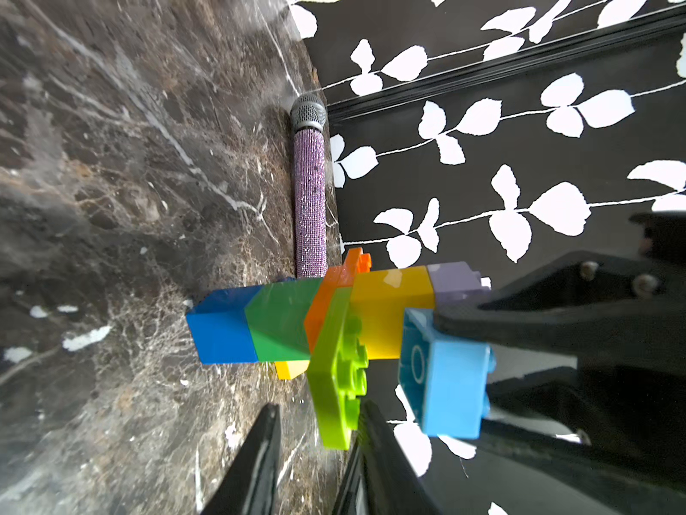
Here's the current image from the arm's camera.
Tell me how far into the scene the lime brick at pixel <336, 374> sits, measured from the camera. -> The depth of the lime brick at pixel <336, 374> is 107 mm.
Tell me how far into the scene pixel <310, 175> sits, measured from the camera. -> The depth of pixel <310, 175> is 358 mm.
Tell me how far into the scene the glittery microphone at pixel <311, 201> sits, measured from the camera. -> The depth of the glittery microphone at pixel <311, 201> is 351 mm.
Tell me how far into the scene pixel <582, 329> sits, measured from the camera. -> The depth of pixel <582, 329> is 91 mm.
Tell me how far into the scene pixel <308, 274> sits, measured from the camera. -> The depth of pixel <308, 274> is 339 mm.
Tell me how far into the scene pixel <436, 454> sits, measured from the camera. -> The depth of pixel <436, 454> is 656 mm.
